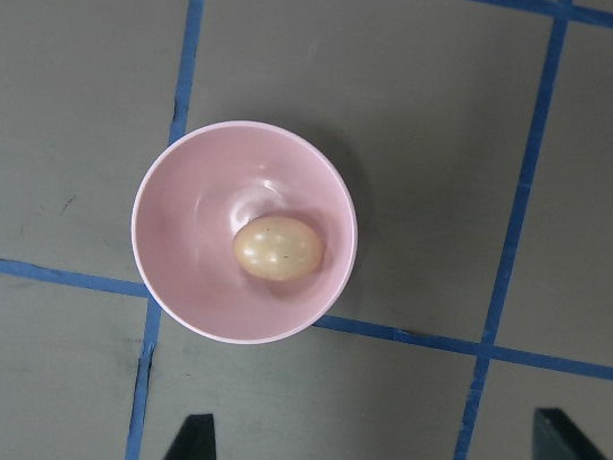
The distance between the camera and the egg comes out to 32.9 cm.
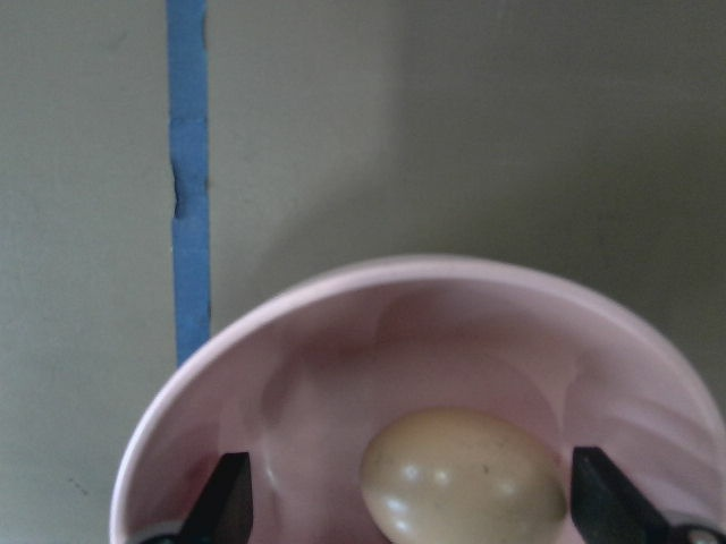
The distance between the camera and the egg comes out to 13.9 cm.
